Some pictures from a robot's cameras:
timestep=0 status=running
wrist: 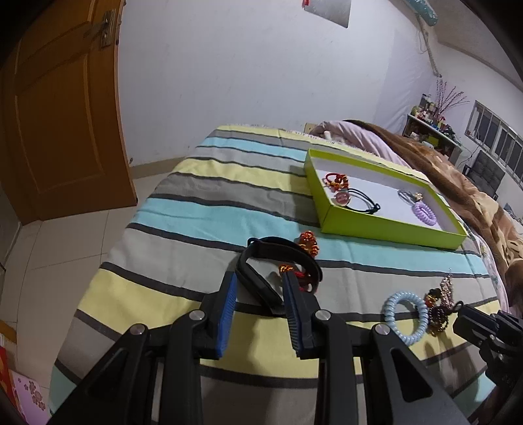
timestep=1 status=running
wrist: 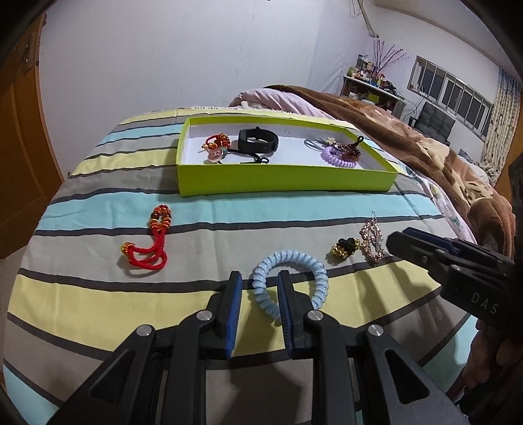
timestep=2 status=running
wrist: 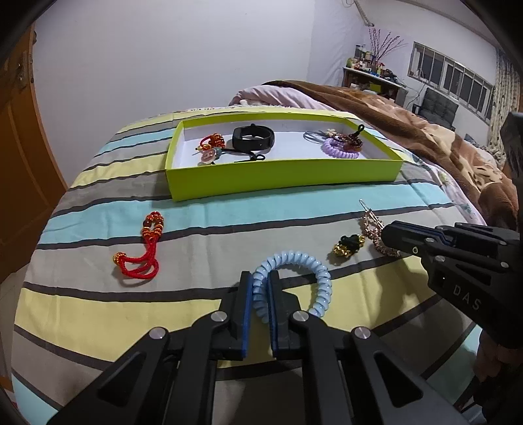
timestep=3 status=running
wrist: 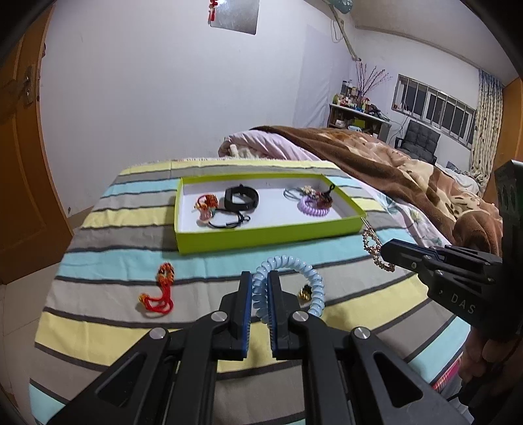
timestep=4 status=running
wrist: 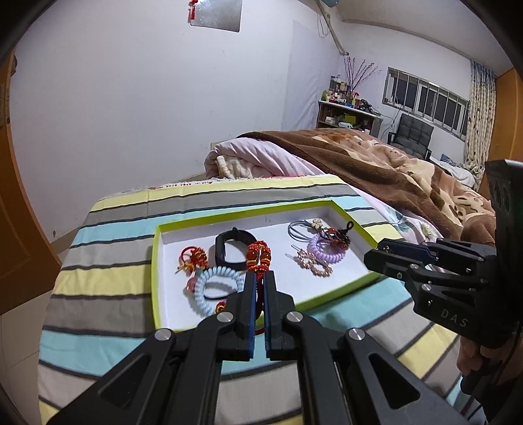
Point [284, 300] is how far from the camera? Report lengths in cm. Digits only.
8.7
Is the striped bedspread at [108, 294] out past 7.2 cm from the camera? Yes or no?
Yes
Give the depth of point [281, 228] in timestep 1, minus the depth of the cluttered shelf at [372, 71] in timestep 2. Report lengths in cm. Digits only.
-140.6
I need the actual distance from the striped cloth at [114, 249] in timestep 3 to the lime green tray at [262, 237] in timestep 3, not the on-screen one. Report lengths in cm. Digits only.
19.6
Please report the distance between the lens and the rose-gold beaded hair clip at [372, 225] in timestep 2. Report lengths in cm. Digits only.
16.3
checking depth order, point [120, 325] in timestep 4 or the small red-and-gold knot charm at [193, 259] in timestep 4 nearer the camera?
point [120, 325] in timestep 4
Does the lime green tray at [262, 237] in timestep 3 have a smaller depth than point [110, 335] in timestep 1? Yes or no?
No
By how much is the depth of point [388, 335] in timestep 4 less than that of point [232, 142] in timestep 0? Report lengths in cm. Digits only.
17.5
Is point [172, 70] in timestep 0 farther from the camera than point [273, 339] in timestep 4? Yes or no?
Yes
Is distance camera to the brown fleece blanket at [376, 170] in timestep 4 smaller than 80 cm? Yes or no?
Yes
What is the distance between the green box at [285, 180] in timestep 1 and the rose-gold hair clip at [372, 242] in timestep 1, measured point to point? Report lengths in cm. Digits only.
10.6
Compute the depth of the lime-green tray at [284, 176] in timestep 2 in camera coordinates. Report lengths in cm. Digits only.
18.0
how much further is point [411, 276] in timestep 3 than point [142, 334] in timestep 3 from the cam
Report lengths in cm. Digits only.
8.5
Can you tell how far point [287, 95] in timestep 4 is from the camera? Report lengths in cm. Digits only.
160.7
